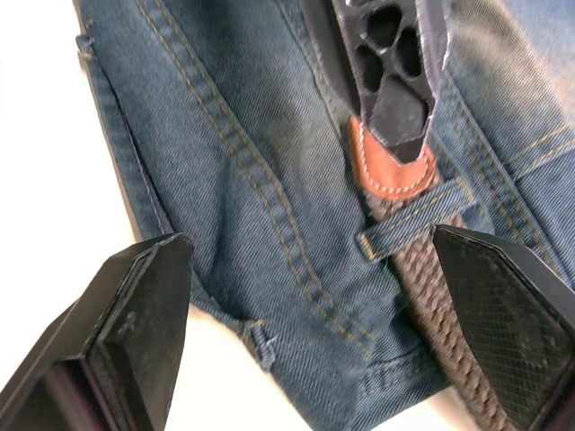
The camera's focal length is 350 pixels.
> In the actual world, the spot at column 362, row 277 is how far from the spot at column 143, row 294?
about 10.3 cm
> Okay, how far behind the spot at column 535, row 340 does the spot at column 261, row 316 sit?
about 7.7 cm
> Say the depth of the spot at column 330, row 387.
about 14.1 cm
